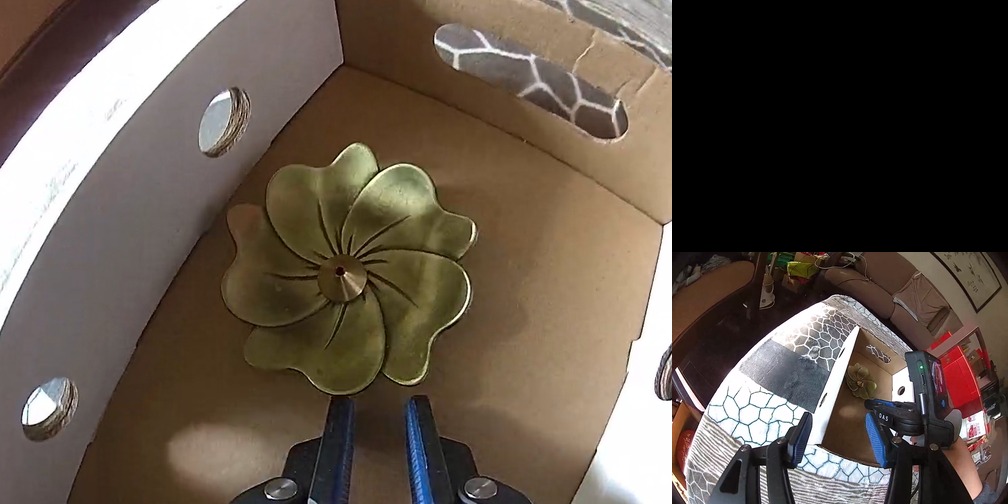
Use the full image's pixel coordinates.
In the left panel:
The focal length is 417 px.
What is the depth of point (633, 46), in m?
0.092
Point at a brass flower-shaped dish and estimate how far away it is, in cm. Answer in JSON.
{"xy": [348, 275], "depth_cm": 13.6}
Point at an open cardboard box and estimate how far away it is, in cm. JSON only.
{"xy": [162, 153], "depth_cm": 10.4}
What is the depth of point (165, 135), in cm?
10.1
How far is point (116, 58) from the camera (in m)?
0.178
